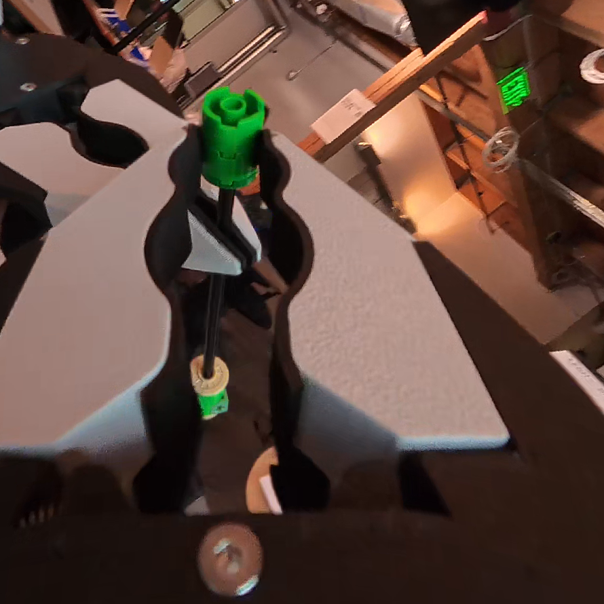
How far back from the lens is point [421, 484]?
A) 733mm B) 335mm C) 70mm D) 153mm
C
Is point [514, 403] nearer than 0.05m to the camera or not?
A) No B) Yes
A
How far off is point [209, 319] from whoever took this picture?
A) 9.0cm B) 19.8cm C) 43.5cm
B
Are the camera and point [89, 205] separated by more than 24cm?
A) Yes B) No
B
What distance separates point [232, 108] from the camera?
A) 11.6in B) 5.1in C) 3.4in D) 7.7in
B
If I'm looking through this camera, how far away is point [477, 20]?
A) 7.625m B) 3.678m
B
